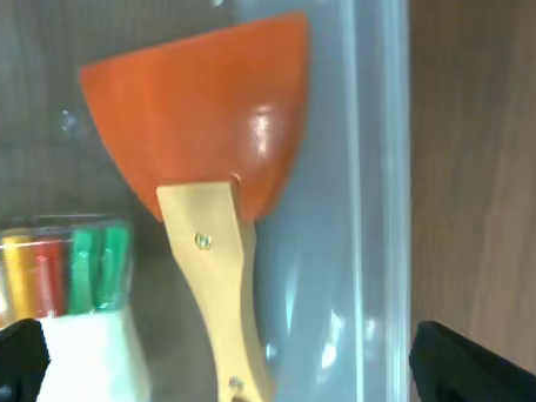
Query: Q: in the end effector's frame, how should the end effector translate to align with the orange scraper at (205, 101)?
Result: left: 0.8 cm, up: 4.5 cm
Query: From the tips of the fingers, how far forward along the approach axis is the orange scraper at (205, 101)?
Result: about 7.4 cm
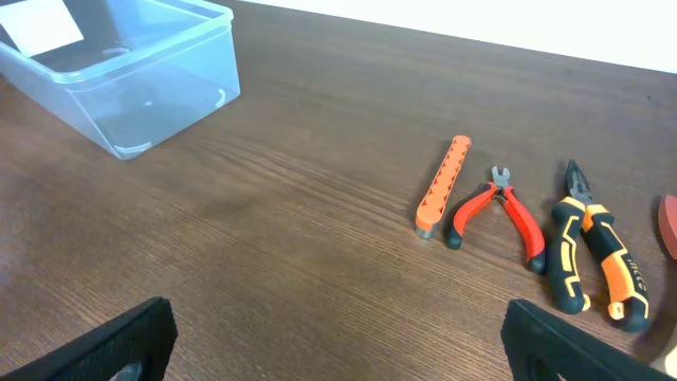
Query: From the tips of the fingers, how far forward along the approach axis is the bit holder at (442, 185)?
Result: about 19.2 cm
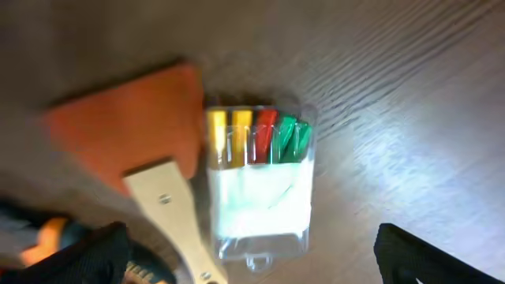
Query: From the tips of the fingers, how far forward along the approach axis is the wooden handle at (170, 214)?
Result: about 8.0 cm
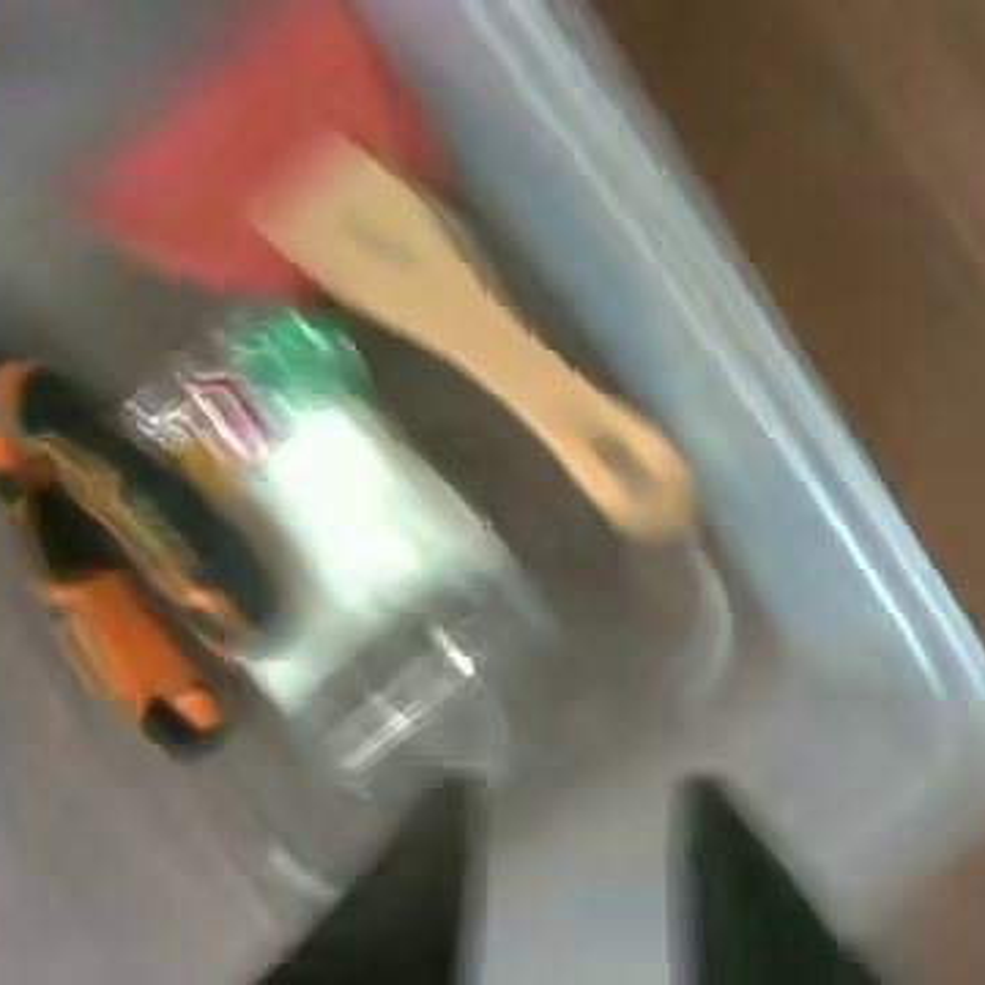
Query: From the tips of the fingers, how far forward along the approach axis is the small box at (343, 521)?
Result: about 12.1 cm
